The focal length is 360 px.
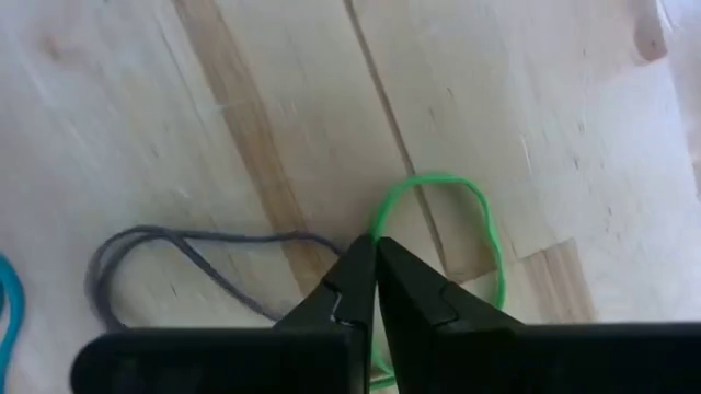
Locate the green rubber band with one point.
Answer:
[438,219]

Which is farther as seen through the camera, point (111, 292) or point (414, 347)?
point (111, 292)

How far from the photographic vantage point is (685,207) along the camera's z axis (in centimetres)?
11.5

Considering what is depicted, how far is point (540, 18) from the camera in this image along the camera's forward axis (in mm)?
103

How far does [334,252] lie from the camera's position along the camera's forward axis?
0.11 metres

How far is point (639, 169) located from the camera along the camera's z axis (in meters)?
0.11

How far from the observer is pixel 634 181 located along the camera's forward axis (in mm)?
113

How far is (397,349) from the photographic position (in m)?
0.09

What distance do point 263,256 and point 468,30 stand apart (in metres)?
0.09

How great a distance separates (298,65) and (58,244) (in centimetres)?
8.7

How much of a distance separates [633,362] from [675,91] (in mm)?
114

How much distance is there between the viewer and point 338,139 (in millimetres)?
104

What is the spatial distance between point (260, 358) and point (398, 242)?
71 millimetres

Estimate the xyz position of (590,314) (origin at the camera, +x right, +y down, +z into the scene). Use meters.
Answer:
(0.082, 0.040, 0.119)

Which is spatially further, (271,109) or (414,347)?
(271,109)

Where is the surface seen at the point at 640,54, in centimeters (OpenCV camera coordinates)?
(8.8, -4.3, 10.6)

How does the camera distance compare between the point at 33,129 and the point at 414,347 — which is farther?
the point at 33,129

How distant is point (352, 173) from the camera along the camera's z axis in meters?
0.11
